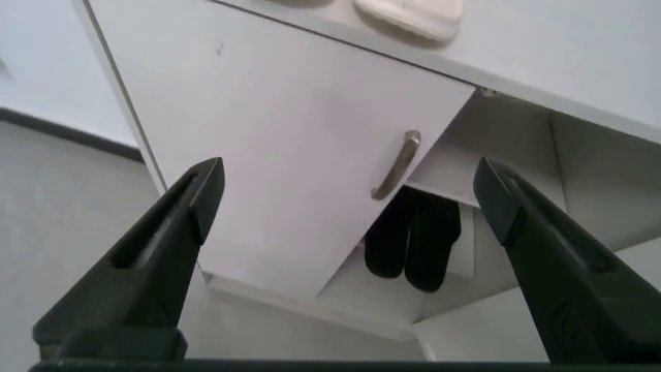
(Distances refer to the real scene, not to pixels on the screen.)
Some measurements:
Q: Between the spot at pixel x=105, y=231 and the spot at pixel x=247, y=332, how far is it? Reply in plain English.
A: The distance from the spot at pixel x=247, y=332 to the spot at pixel x=105, y=231 is 50.5 cm.
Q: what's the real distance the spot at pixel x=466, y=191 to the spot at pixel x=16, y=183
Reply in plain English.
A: The Euclidean distance from the spot at pixel x=466, y=191 to the spot at pixel x=16, y=183 measures 124.7 cm.
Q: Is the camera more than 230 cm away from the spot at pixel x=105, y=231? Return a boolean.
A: false
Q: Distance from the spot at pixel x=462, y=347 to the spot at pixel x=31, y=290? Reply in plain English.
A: The estimated distance from the spot at pixel x=462, y=347 to the spot at pixel x=31, y=290 is 105.1 cm.
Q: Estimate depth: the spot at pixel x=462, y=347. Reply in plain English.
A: The spot at pixel x=462, y=347 appears at a camera distance of 63.1 cm.
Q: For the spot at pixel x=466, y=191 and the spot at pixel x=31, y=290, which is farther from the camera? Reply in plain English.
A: Ranking the spot at pixel x=466, y=191 and the spot at pixel x=31, y=290 by depth, the farther comes out as the spot at pixel x=31, y=290.
